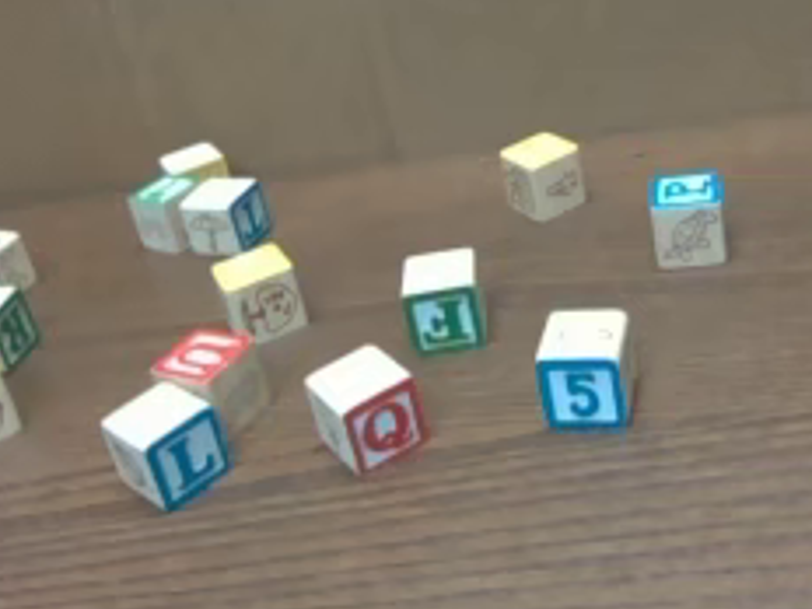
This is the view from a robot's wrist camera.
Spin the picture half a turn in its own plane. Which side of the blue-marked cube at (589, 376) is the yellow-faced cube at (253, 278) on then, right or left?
Right
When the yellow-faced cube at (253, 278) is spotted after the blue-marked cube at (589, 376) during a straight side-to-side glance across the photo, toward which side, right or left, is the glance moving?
Left
